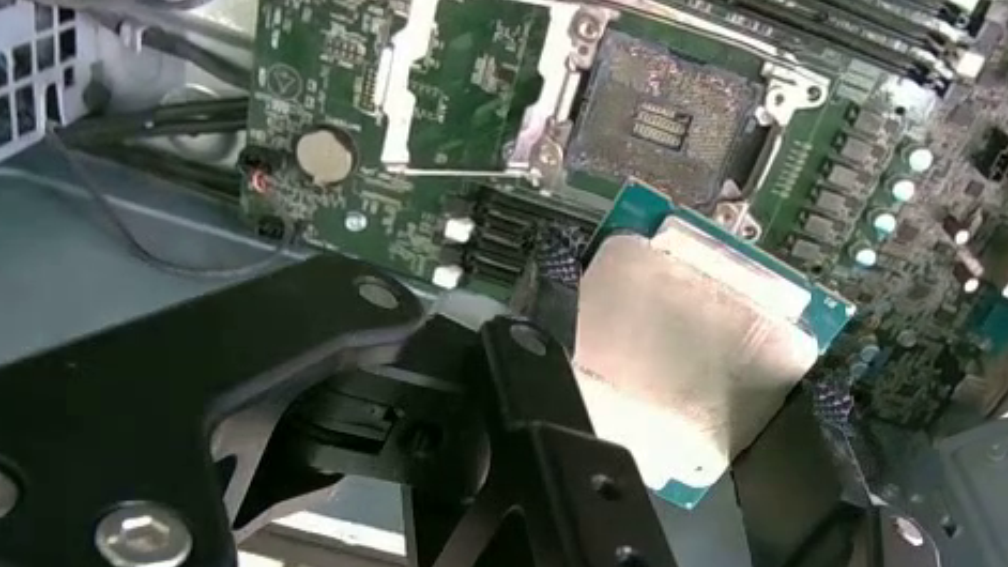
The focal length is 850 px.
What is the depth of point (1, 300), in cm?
25.7
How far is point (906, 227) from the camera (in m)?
0.33
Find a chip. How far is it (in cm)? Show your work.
Position in the image: (664, 120)
Edges: (585, 98), (738, 146)
Size in pixels = √((738 − 585)² + (146 − 98)²) = 160 px
Physical size ≈ 5.7 cm
Depth = focal length × physical size / size in pixels = 850 × 5.7 / 160 = 30.3 cm
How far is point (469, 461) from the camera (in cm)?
10.8
